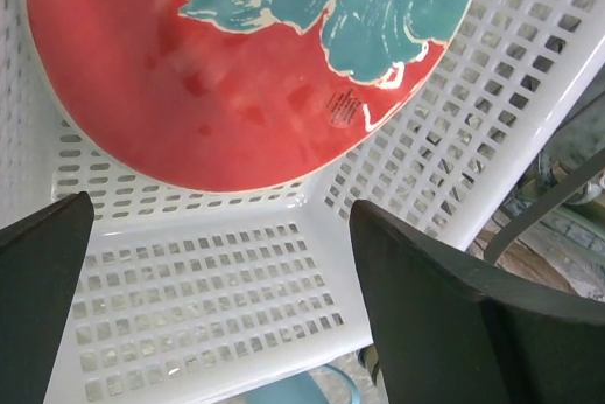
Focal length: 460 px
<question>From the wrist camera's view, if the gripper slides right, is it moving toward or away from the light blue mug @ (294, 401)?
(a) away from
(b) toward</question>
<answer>b</answer>
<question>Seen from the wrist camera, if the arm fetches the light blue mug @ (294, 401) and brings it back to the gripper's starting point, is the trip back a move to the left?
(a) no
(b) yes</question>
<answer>b</answer>
